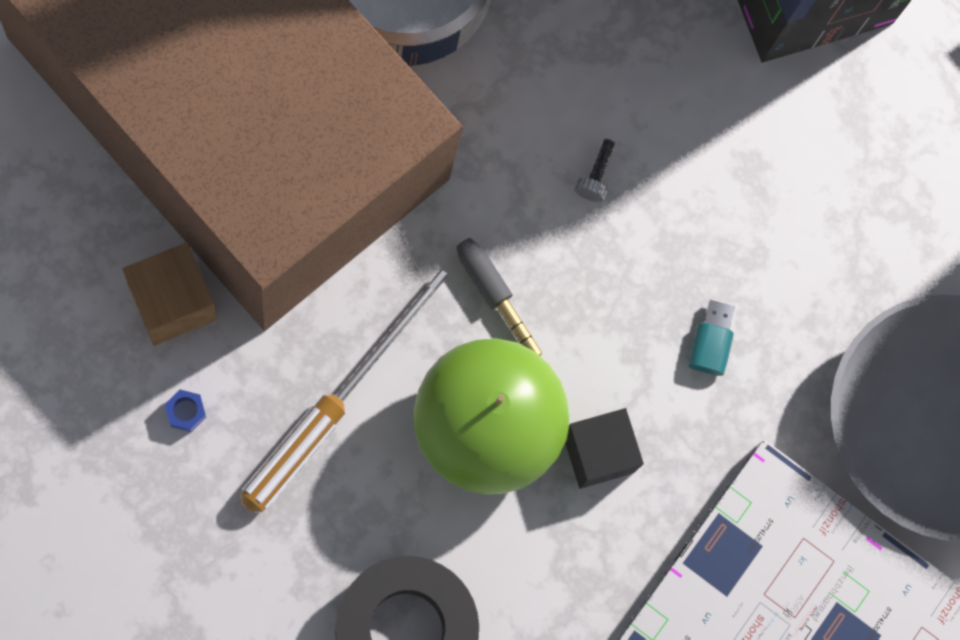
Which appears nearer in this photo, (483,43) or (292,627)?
(292,627)

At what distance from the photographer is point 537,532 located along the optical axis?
86.1cm

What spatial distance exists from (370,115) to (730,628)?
26.9 cm

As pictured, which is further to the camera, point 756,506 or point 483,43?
point 483,43

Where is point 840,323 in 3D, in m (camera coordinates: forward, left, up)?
(0.896, -0.166, -0.002)

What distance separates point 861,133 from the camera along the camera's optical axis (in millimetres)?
919

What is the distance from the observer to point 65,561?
0.84 meters

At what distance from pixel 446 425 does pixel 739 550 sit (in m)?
0.14

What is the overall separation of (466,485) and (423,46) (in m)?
0.20

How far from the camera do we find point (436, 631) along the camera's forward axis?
84.7 centimetres

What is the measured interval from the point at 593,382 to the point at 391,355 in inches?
3.62

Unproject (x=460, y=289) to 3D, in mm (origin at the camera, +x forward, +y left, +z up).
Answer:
(883, 9, 14)

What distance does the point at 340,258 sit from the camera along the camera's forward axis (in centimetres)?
86.0

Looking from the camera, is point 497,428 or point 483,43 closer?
point 497,428

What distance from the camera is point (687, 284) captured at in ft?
2.93

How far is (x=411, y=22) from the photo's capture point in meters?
0.87

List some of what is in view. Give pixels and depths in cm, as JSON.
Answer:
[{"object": "cube", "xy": [603, 448], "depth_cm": 84.6}]

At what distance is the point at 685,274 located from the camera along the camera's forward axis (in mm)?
895
